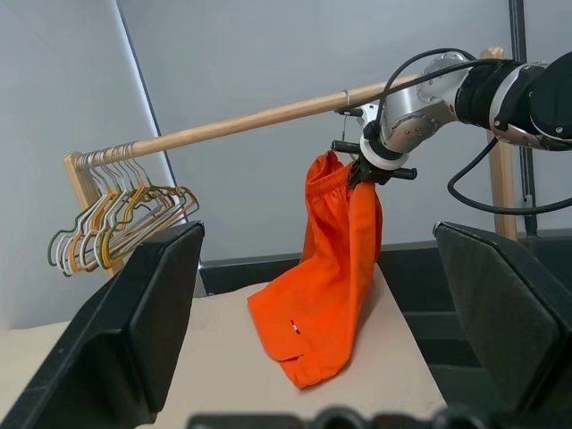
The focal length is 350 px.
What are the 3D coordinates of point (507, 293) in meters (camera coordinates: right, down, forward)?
(0.045, 0.016, 0.070)

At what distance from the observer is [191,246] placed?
92 millimetres

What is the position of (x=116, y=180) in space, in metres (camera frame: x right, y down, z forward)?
(-0.309, -0.066, 0.647)

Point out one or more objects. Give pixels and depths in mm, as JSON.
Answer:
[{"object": "shorts", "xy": [330, 267], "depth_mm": 564}, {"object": "round wooden rail", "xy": [249, 120], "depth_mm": 567}]

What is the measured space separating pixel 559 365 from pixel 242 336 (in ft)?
1.621

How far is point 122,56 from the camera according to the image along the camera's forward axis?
1334mm

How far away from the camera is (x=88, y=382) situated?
60mm

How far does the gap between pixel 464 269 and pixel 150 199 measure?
67.6cm

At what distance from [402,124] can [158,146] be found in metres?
0.427

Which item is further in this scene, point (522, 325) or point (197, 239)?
point (197, 239)

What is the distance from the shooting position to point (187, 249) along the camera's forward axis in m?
0.088

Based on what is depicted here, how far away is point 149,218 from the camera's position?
681 mm

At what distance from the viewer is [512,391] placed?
0.069 metres

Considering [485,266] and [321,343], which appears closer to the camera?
[485,266]

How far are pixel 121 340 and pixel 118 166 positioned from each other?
650 millimetres

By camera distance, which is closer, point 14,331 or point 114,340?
point 114,340

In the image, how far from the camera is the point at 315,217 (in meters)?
0.600

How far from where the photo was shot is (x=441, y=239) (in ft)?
0.336
